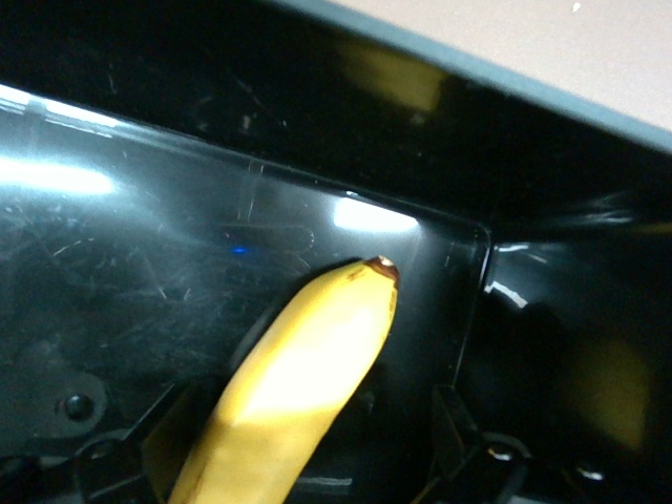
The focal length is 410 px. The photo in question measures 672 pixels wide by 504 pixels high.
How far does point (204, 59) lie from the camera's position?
9.0 cm

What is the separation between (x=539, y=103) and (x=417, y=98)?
0.076 feet

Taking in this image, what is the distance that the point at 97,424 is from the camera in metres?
0.149

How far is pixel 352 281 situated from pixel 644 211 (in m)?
0.086

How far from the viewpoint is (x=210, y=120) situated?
0.130 m

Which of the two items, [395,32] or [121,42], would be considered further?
[121,42]

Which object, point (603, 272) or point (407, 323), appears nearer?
point (603, 272)

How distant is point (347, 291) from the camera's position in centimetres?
13.5

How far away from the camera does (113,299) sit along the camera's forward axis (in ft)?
0.486

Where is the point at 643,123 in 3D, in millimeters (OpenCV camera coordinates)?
(58, -25, 76)

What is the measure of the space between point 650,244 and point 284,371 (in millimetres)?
112

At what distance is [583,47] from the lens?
0.606ft

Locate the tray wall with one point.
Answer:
(515,336)

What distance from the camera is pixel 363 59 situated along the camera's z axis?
74 mm

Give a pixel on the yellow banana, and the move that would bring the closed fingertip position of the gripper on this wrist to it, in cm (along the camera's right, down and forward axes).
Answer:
[303,389], offset (-0.1, -2.0, -3.6)

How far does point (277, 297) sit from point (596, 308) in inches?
4.30

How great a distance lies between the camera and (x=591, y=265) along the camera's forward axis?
5.03 inches

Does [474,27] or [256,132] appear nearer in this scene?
[256,132]

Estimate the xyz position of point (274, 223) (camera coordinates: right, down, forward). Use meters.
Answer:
(-0.025, -0.013, 0.158)
